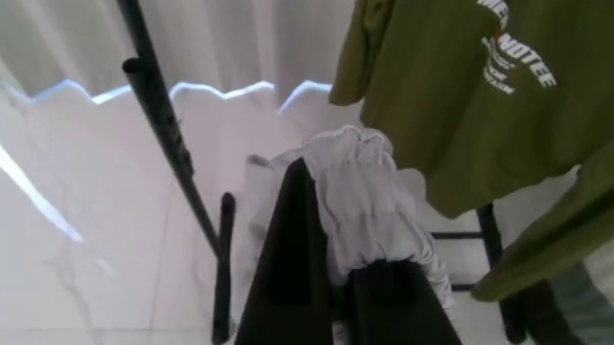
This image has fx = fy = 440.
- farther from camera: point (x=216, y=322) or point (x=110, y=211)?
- point (x=110, y=211)
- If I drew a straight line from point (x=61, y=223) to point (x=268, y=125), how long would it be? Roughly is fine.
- 0.7 m
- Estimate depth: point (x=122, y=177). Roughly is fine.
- 1.3 m
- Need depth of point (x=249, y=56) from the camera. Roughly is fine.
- 1.3 m
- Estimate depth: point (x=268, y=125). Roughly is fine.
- 1.4 m
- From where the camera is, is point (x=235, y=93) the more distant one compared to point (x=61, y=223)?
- yes
